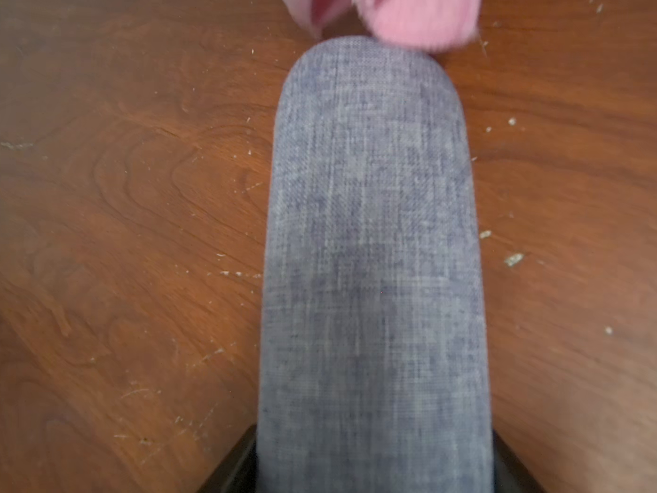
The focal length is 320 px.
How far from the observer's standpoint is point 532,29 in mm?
107

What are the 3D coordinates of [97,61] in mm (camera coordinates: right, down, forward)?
(-167, -127, 260)

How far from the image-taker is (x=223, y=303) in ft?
0.500

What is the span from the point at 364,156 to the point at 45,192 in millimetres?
270

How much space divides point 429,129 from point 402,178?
1.7cm

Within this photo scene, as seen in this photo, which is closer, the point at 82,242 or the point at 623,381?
the point at 623,381

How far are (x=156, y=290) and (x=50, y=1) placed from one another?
1.062 feet

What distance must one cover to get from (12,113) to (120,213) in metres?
0.206

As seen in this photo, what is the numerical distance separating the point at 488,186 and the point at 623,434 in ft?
0.255

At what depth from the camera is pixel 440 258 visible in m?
0.077

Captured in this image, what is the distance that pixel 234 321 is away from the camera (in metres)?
0.147

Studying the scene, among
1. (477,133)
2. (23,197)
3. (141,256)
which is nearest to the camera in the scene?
(477,133)

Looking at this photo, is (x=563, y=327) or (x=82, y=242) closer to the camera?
(x=563, y=327)

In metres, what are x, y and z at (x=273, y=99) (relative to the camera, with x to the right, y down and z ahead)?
(-0.026, -0.068, 0.163)

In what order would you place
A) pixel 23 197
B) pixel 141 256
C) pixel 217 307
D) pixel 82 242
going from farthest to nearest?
1. pixel 23 197
2. pixel 82 242
3. pixel 141 256
4. pixel 217 307

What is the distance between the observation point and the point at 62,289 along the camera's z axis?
0.219 m

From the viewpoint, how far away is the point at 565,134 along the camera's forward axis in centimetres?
9.6

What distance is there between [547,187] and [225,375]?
0.144m

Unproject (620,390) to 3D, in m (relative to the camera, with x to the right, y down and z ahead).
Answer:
(0.081, 0.037, 0.077)

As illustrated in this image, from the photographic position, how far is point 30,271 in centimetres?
24.3

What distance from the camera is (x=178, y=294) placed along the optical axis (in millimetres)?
168

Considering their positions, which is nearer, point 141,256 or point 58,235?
point 141,256

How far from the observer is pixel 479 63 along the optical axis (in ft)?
0.376
